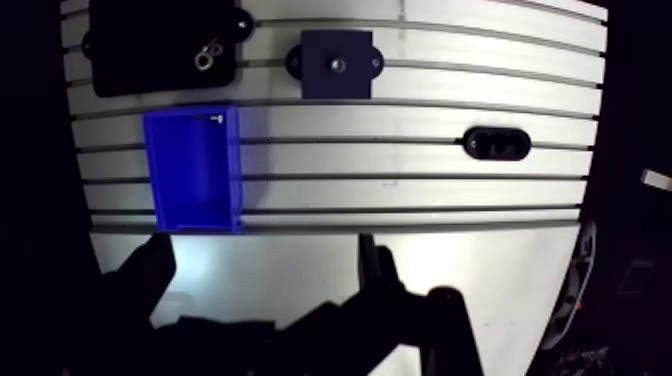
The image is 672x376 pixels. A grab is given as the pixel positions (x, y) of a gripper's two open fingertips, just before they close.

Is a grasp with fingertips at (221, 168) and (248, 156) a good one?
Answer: Yes

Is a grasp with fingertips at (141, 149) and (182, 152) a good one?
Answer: Yes

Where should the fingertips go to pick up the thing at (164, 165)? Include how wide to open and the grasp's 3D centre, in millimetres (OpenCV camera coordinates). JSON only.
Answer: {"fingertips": [[222, 166], [246, 167]], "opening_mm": 29, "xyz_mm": [-117, -38, 449]}

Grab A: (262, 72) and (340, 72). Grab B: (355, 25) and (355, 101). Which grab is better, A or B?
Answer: B

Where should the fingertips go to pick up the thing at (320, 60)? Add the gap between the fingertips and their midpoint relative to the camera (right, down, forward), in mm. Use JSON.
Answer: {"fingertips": [[295, 63], [376, 63]], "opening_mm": 90, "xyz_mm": [4, -149, 404]}

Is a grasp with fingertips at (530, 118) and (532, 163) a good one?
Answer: No

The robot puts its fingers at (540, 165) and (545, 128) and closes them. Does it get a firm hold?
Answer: No

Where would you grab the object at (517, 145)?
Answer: [[496, 165], [501, 124]]

